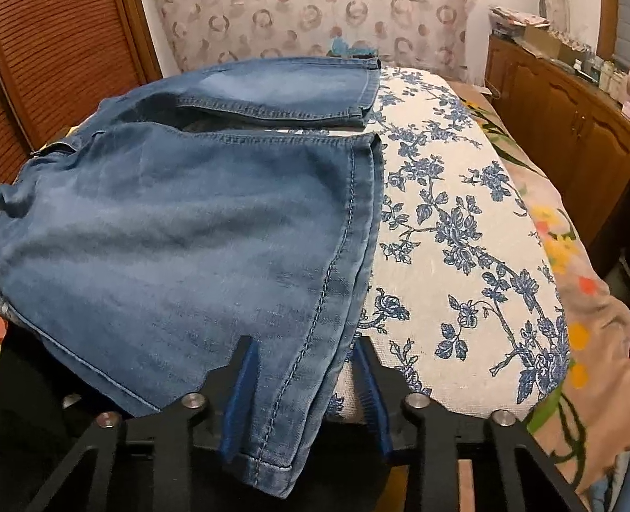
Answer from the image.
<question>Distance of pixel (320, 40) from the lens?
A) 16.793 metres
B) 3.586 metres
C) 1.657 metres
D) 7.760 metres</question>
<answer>C</answer>
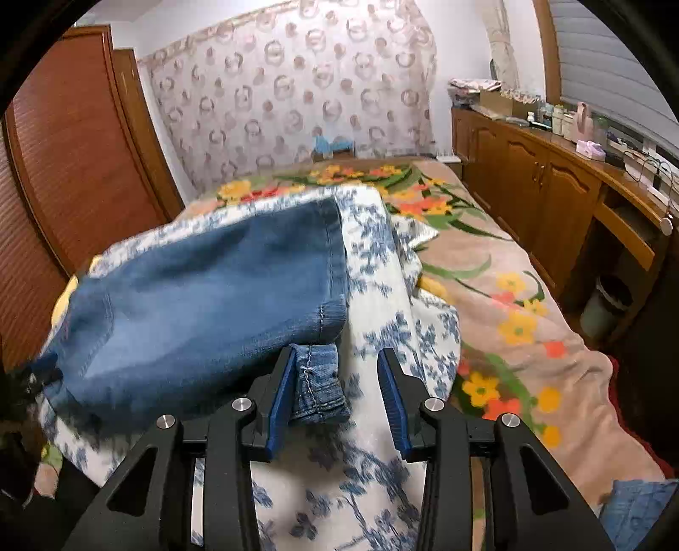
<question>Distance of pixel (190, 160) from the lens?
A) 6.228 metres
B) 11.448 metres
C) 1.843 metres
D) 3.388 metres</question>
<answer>C</answer>
